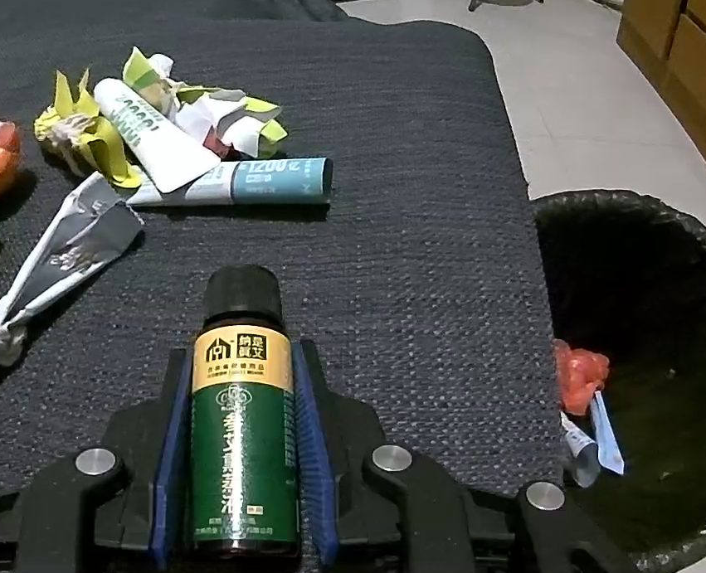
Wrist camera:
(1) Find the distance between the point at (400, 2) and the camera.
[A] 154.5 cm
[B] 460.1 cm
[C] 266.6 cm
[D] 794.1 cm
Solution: [A] 154.5 cm
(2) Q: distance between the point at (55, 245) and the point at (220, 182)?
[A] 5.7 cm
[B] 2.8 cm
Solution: [A] 5.7 cm
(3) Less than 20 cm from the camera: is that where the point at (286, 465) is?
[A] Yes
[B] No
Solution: [A] Yes
